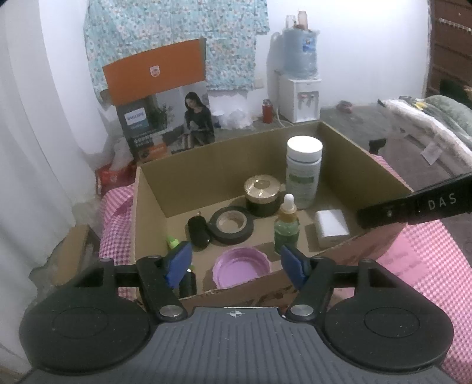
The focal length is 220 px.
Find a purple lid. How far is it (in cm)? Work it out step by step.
Pixel: (242, 267)
Endpoints: (212, 274), (266, 256)
Apparent span = √((266 - 212)² + (274 - 256)²) = 57 px
Physical span ≈ 6.6 cm
Distance = focal length × physical span / apparent span = 220 × 6.6 / 57 = 25.5 cm
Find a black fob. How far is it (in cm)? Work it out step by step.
Pixel: (198, 232)
Endpoints: (189, 234), (207, 230)
Apparent span = √((207 - 189)² + (234 - 230)²) = 18 px
Physical span ≈ 2.7 cm
Distance = focal length × physical span / apparent span = 220 × 2.7 / 18 = 33.0 cm
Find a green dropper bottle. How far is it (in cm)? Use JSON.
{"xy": [286, 224], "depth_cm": 23.7}
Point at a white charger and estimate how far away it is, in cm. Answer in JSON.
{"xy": [331, 227], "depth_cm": 26.8}
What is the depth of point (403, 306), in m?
0.051
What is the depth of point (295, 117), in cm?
154.6
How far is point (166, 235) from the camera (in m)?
0.315
